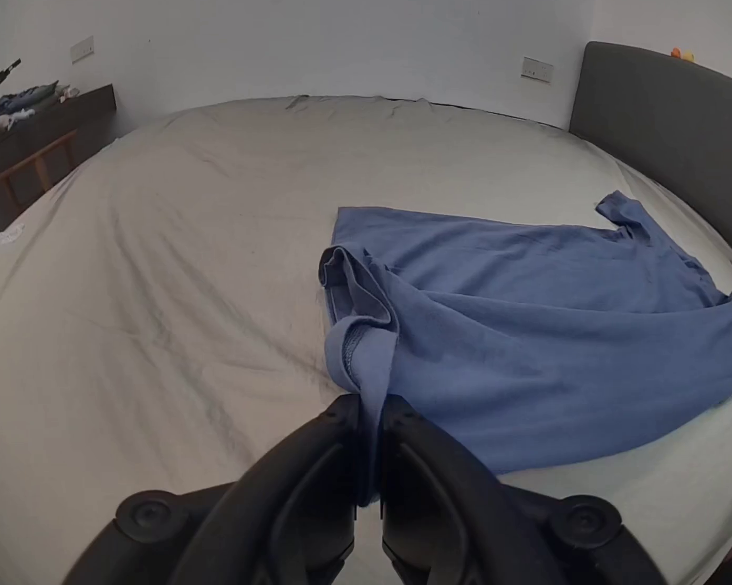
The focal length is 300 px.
**What's the extra depth of the spot at (490, 263) beyond the spot at (159, 474)? I need it in cm. Roughly is fine.**
Subtracting the depth of the spot at (159, 474) from that of the spot at (490, 263) gives 15cm.

**Straight-line distance, the spot at (284, 267) to the spot at (247, 67)? I need it in cm. Roughly is fine.**
The 3D distance between the spot at (284, 267) and the spot at (247, 67) comes to 116cm.

**Using depth, how far is the spot at (465, 152) from the spot at (561, 459)? I need it in cm. Roughly is fine.**
Going straight from the spot at (465, 152) to the spot at (561, 459) covers 59cm.

**Which of the two, the spot at (561, 459) or the spot at (284, 267), is further from the camera?**
From the camera's viewpoint, the farther of the spot at (561, 459) and the spot at (284, 267) is the spot at (284, 267).

